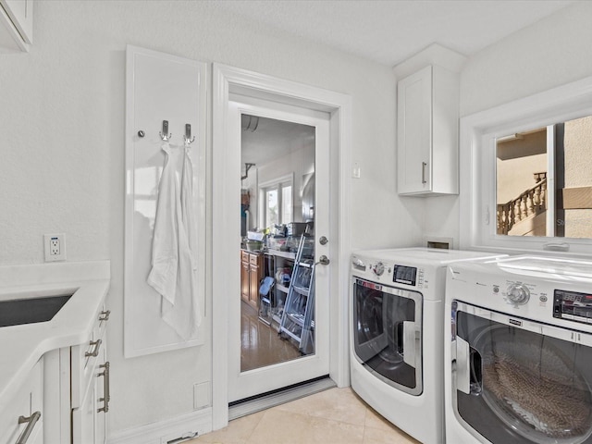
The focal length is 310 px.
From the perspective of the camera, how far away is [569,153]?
6.16 feet

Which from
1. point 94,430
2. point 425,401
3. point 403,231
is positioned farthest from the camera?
point 403,231

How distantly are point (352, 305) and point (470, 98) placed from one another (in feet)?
5.63

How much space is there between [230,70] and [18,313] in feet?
5.05

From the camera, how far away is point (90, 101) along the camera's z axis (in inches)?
59.4

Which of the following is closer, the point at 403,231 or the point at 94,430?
the point at 94,430

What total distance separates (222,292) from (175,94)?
3.63ft

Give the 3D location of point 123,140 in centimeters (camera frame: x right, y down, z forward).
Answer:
(-86, -41, 156)

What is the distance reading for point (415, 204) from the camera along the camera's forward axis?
260 cm

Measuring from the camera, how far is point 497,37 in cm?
206

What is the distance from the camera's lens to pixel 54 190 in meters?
1.45

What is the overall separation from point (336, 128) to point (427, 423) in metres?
1.87

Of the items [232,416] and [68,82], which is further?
[232,416]

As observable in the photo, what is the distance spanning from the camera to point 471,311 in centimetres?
140

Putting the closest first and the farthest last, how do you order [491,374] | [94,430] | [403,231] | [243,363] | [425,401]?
[94,430]
[491,374]
[425,401]
[243,363]
[403,231]

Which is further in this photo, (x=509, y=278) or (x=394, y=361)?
(x=394, y=361)

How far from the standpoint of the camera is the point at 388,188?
8.07 feet

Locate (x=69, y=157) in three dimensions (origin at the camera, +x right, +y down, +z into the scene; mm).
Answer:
(-1061, -302, 1474)

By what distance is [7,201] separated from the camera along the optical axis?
137 centimetres

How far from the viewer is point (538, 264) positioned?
60.4 inches

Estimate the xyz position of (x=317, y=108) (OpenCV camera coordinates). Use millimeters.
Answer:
(156, -811, 2248)

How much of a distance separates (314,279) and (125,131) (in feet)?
4.98

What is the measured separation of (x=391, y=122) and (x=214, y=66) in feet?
4.60
